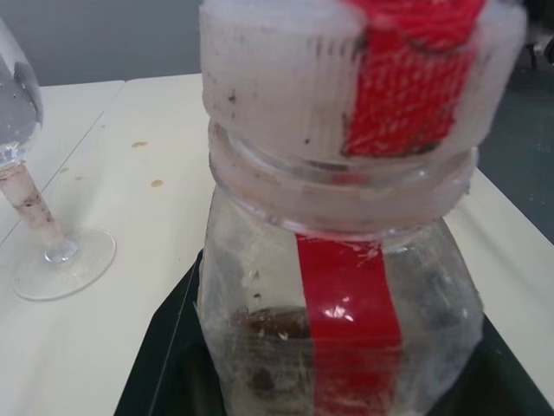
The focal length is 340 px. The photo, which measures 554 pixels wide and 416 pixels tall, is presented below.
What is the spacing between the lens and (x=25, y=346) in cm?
20.0

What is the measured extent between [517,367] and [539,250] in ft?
0.704

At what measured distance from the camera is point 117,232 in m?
0.271

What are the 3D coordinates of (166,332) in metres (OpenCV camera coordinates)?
(-0.020, 0.022, 0.062)

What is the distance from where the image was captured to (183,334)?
6.2 centimetres

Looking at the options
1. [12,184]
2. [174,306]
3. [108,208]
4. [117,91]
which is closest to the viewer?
[174,306]

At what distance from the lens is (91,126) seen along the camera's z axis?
43.2 centimetres

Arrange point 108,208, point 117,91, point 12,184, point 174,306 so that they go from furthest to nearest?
point 117,91
point 108,208
point 12,184
point 174,306

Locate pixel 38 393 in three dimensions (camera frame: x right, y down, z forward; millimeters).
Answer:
(-126, 97, 178)

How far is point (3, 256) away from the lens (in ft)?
0.841

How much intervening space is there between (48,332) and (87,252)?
2.51 inches

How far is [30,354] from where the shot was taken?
19.6cm

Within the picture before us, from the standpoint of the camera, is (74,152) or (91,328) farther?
(74,152)

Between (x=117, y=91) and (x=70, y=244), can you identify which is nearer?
(x=70, y=244)

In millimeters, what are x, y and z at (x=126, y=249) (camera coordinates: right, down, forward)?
(-114, 30, 256)

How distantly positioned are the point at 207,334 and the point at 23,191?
0.202m

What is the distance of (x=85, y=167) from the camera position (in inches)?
13.92

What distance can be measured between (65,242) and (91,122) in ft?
0.800

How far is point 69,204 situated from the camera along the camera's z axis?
0.994 ft

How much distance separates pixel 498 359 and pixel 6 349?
0.816 feet

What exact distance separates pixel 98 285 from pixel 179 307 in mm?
196

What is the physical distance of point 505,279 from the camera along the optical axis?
0.704ft

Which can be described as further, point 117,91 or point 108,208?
point 117,91
